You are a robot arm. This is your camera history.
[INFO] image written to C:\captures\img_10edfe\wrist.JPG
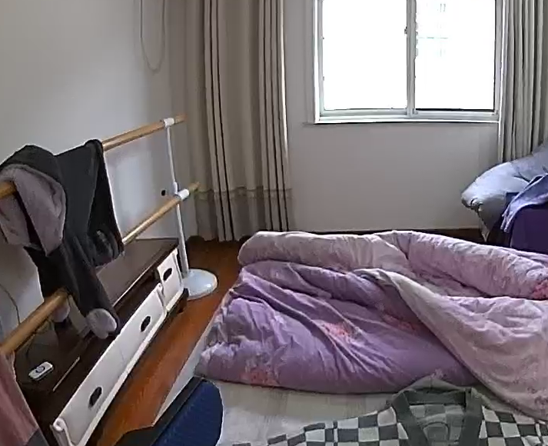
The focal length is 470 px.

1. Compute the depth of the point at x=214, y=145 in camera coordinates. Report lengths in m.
3.54
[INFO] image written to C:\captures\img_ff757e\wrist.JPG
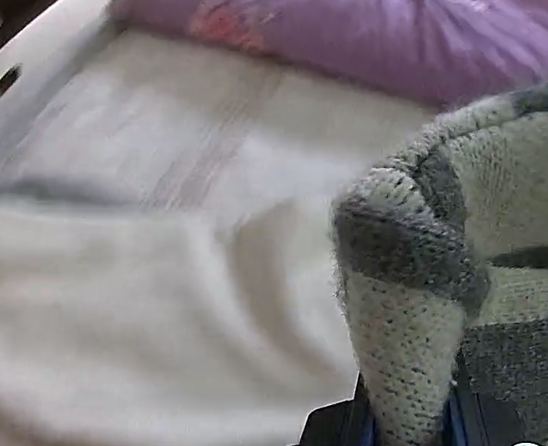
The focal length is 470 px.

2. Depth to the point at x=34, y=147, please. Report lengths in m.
0.46
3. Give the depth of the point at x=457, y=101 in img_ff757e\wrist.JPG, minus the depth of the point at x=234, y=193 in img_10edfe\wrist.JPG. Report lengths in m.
-3.20
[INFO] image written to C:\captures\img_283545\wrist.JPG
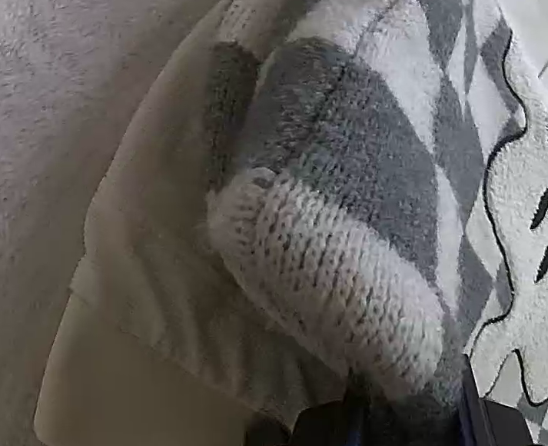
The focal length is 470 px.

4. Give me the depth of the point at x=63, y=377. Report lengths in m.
0.17
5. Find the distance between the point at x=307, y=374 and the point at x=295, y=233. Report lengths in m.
0.15
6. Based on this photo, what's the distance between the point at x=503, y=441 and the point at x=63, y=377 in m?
0.16
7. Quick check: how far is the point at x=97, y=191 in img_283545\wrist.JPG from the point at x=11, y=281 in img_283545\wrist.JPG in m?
0.05
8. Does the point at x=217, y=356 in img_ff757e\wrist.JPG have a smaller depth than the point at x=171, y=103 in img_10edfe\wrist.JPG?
yes
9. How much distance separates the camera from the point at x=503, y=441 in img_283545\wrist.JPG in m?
0.07
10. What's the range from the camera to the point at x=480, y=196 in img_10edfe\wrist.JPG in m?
3.03
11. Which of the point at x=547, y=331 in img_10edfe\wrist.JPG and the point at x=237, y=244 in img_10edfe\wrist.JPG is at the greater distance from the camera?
point at x=237, y=244 in img_10edfe\wrist.JPG
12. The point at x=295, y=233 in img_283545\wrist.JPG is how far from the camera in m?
0.09
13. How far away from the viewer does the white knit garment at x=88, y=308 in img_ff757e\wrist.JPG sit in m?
0.33
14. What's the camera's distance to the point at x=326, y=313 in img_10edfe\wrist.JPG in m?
1.51
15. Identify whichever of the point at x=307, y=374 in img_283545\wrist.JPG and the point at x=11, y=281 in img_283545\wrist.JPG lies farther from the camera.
point at x=307, y=374 in img_283545\wrist.JPG
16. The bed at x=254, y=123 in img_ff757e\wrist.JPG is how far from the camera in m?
0.47
